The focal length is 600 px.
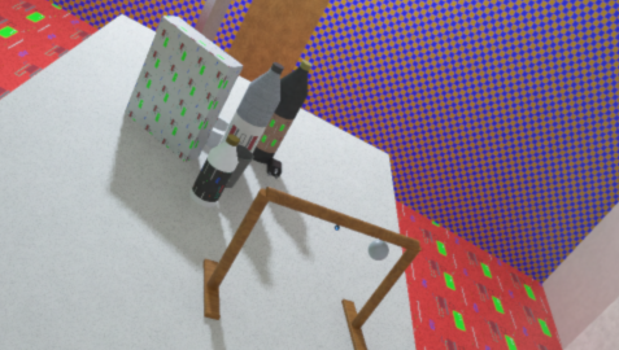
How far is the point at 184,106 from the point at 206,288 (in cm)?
52.2

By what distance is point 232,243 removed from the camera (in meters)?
1.132

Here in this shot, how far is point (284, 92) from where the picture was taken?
1.647 metres

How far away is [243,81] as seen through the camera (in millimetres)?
2191

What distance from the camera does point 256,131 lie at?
1.557 m

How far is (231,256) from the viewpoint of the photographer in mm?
1142

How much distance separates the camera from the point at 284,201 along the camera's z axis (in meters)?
1.092

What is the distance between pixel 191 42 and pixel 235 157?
30.3cm

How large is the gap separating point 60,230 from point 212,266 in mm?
298

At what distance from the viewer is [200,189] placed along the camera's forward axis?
1410 millimetres

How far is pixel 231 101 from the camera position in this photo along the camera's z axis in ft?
6.540

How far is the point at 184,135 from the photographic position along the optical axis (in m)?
1.528

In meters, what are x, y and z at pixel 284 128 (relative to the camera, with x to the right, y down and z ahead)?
(-0.069, -0.128, 1.702)

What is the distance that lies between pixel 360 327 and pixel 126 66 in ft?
3.473

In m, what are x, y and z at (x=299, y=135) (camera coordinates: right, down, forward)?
(-0.035, -0.132, 2.042)

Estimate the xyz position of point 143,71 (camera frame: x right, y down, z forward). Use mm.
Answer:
(-416, -257, 1542)

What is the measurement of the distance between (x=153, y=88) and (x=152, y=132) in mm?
113
